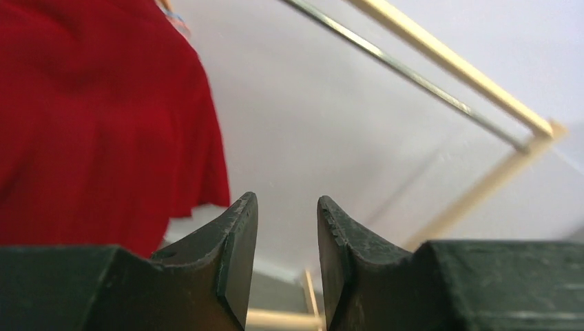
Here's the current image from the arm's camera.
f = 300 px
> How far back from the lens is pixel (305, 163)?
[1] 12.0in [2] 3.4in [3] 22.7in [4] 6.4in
[3] 22.7in
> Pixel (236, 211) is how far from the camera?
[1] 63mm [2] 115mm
[2] 115mm
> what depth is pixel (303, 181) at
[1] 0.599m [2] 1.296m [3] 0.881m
[1] 0.599m
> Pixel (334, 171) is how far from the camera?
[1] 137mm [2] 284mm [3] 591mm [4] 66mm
[3] 591mm
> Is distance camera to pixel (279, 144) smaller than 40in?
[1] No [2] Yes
[2] Yes
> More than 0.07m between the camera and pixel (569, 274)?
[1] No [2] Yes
[1] No
